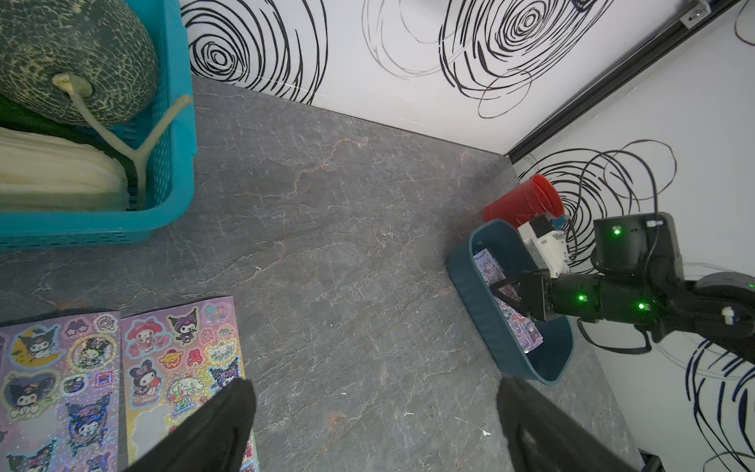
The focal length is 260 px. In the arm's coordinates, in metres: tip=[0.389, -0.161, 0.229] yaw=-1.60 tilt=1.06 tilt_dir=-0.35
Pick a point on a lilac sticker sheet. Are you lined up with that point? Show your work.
Lilac sticker sheet: at (182, 348)
Where the gripper would land if lowered vertically: (263, 393)
Offset right in the image ≈ -0.079 m
Offset up in the image ≈ 0.034 m
Image right, in the arm's axes = (cos(yaw), sin(yaw)) = (cos(-1.60), sin(-1.60)) = (-0.029, -1.000)
Image up, in the arm's axes = (-sin(yaw), cos(yaw)) = (1.000, -0.029)
Move = offset right × image right + offset up × image up = -0.079 × (-0.029, -1.000) + 0.034 × (1.000, -0.029) = (0.036, 0.078) m
Goal = tip + move = (0.389, -0.161) + (0.036, 0.078) = (0.425, -0.083) m
Length of the move = √(0.036² + 0.078²) = 0.086 m
Lined up (within 0.02 m)? 0.086 ≥ 0.02, so no
